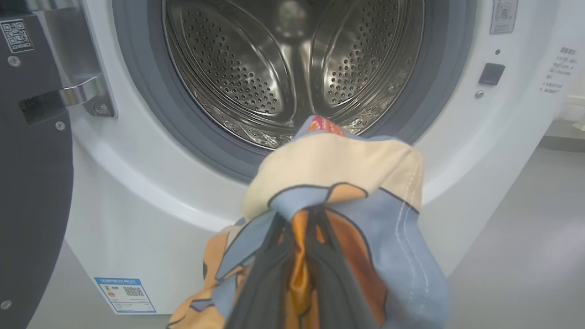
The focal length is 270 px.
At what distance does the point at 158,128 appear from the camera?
306 millimetres

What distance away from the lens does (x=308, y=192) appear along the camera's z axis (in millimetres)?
92

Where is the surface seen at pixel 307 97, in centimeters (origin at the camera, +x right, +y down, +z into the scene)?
(3.7, -15.5, 65.0)

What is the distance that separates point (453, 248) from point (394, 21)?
0.46 metres

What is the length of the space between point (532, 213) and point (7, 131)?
118.9 centimetres

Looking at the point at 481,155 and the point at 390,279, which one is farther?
the point at 481,155

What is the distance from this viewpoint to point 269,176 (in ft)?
0.34

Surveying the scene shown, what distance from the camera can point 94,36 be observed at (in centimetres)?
25.2

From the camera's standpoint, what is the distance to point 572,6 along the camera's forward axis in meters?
0.23

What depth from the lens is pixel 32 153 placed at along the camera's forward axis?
21.5 cm

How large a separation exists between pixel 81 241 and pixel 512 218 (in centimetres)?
107.4

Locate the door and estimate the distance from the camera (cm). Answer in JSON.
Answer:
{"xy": [16, 187], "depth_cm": 20.5}

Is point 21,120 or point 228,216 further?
point 228,216

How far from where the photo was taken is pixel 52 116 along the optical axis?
0.23m

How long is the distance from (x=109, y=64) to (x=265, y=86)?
39.3 centimetres

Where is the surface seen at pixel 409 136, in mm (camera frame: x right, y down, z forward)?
(142, -34, 322)

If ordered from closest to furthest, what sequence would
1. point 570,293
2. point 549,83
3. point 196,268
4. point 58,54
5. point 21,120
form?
1. point 21,120
2. point 58,54
3. point 549,83
4. point 196,268
5. point 570,293

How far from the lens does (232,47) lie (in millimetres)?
595
